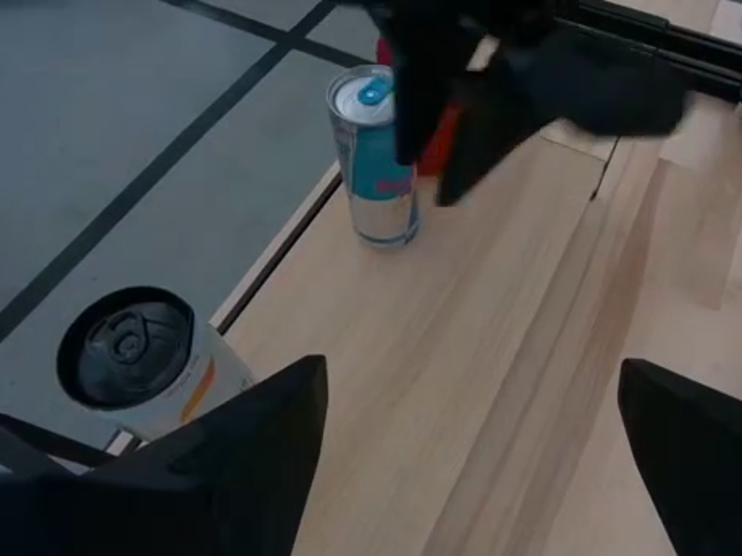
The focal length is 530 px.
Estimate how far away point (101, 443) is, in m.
1.185
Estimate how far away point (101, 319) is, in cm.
21.6
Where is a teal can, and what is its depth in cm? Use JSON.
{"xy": [374, 162], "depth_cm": 33.2}
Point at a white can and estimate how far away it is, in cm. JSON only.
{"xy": [131, 346], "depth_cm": 21.0}
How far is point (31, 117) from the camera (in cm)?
170.5
